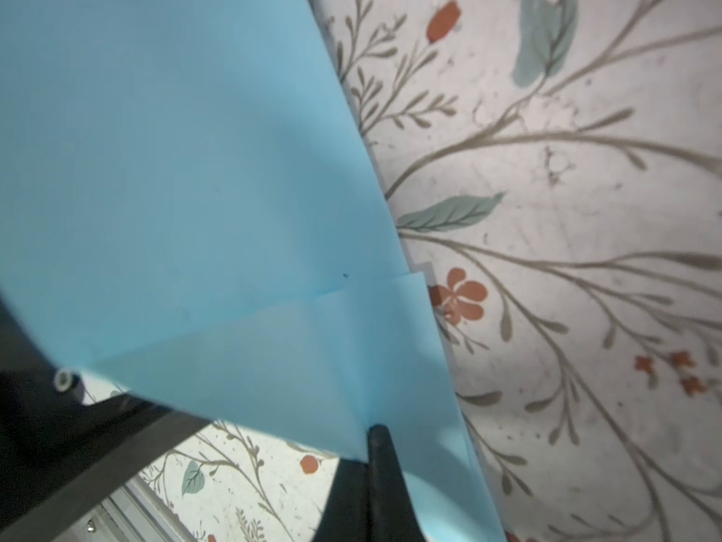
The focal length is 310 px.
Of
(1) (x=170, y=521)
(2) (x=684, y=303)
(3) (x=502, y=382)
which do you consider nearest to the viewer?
(2) (x=684, y=303)

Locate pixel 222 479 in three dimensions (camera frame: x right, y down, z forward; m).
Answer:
(-0.071, 0.100, 0.164)

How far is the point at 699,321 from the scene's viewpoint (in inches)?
2.42

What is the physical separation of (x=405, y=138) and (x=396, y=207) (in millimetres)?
18

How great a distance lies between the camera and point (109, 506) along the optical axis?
25.4cm

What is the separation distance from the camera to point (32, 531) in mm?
68

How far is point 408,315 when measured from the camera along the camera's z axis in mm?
94

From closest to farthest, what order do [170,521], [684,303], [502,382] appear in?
[684,303] → [502,382] → [170,521]

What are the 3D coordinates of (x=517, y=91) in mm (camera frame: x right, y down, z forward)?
(37, -40, 71)

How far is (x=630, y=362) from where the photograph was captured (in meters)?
0.069

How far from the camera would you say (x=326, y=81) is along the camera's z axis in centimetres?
9.5

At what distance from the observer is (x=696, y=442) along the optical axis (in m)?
0.065

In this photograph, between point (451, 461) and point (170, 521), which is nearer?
point (451, 461)

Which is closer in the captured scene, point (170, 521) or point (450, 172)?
point (450, 172)

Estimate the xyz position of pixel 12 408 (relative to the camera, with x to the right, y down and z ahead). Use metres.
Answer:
(-0.082, 0.030, 0.077)

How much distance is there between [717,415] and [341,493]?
80 mm

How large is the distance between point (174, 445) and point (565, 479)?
99 millimetres

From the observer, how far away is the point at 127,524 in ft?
0.789

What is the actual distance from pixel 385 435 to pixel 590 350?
2.17 inches

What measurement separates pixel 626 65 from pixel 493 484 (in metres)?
0.102

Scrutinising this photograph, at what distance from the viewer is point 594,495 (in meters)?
0.077

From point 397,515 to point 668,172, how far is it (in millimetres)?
84
